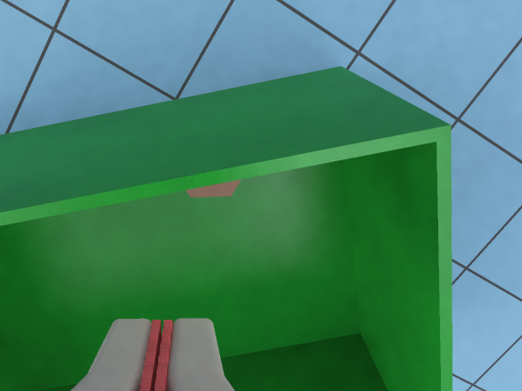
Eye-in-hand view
Operator: Is the bin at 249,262 inside 220 millimetres of the manipulator's finger tips? (yes/no)
Robot: yes
Operator: Is point 516,134 still farther away than 50 millimetres along the line the tool tip is pointing? (yes/no)
Robot: yes
Operator: How far should the fingers shift up or down, in the wrist frame, to be in line with point 516,134? A rough figure will do. Say it as you would aloud.
Robot: up by twenty-nine millimetres
Operator: Give the fingertip-relative position of point 262,159, gripper frame. A rough figure will do. Say it as you would aloud.
Robot: right by twenty-two millimetres; up by forty-three millimetres; forward by seven millimetres
Operator: Work out how far left or right point 516,134 is from the claw. A rough figure will do. Say it as you would aloud.
Robot: right by one hundred thirty millimetres
